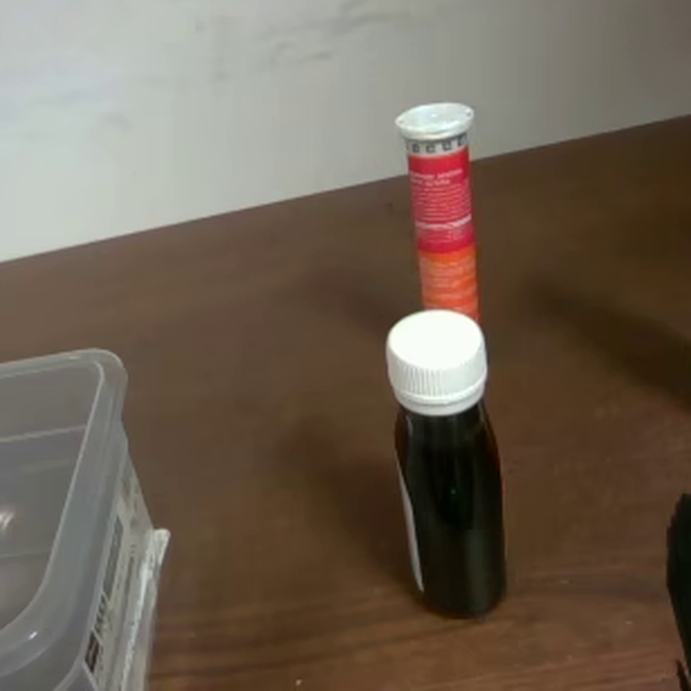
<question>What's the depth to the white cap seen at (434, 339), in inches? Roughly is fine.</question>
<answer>About 9 inches.</answer>
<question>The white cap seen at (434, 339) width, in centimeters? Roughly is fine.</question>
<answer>I'd estimate 3 centimeters.</answer>
